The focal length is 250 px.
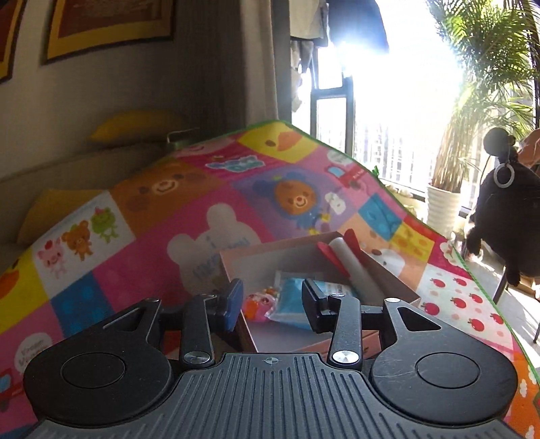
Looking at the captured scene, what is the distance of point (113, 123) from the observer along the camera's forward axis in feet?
2.554

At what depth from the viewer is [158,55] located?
935 millimetres

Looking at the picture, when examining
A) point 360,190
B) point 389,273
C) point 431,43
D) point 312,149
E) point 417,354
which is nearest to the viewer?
point 417,354

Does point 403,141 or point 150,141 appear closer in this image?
point 150,141

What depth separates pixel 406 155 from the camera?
1.930 meters

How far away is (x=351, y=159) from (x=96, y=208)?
59.2 centimetres

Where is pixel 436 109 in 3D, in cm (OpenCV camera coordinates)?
(122.8, -83.4, 142.8)

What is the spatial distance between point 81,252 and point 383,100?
240.3cm

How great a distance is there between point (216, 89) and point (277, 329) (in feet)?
2.798

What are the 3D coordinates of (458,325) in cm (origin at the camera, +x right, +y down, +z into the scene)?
(27.0, 14.7, 26.5)

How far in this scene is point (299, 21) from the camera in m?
1.357

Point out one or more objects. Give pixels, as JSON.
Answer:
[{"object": "box", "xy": [388, 270]}]

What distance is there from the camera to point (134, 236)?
1.205 ft

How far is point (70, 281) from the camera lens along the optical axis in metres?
0.299

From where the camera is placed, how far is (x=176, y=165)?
50.7 cm

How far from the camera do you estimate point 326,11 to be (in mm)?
1388

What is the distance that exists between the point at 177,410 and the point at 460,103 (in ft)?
5.920

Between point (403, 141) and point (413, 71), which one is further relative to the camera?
point (403, 141)
